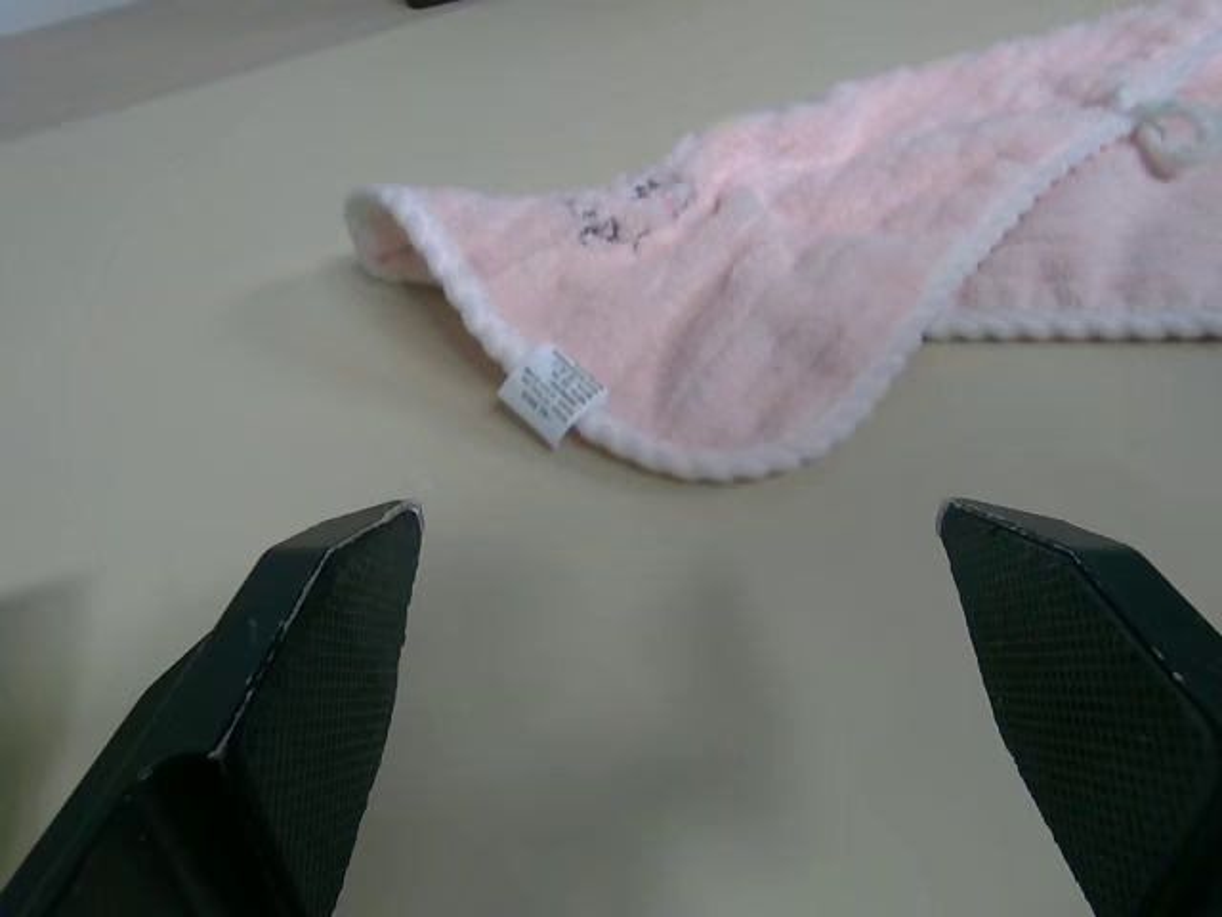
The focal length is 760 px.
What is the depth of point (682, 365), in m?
0.224
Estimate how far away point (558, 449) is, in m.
0.210
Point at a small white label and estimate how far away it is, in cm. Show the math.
Position in the image: (548, 390)
Opposite edges: (520, 365), (579, 419)
Size in pixels = sqrt((579 - 520)**2 + (419 - 365)**2) = 80 px
Actual size ~ 2.3 cm
Depth = focal length * actual size / size in pixels = 760 * 2.3 / 80 = 21.8 cm
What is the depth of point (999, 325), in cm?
21.8
